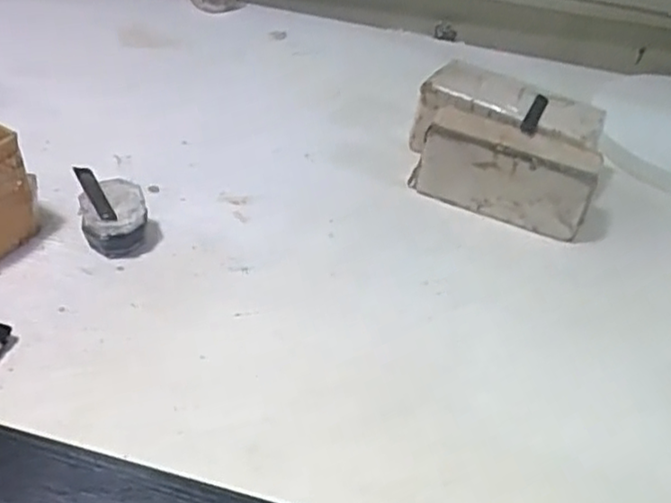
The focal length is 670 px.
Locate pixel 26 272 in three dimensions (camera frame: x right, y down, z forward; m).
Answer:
(-0.328, 0.022, 0.714)

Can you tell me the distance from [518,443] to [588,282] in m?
0.248

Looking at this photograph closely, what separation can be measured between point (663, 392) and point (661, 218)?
1.052 ft

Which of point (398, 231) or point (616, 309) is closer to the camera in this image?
point (616, 309)

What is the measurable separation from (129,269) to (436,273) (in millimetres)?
339

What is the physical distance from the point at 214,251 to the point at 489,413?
0.347 metres

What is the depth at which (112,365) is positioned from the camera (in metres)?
0.635

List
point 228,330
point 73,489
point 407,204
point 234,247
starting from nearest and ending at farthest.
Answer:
1. point 73,489
2. point 228,330
3. point 234,247
4. point 407,204

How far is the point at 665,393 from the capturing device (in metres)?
0.657

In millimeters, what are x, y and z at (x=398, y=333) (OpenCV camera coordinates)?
(64, 84, 683)

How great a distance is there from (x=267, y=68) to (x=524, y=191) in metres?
0.472

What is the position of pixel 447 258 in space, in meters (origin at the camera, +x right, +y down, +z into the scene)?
(0.130, 0.008, 0.778)

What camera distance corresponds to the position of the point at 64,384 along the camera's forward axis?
2.007ft

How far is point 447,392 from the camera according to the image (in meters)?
0.632

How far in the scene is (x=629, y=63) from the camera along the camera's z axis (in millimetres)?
1250

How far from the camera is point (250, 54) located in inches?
42.92

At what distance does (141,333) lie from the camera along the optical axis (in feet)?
2.177

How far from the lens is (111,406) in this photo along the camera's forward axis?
600 millimetres

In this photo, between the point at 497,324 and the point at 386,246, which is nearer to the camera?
the point at 497,324

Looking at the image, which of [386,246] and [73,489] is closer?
[73,489]

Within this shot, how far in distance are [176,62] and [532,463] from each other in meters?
0.815

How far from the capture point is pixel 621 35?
1255mm

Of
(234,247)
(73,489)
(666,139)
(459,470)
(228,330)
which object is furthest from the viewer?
(666,139)
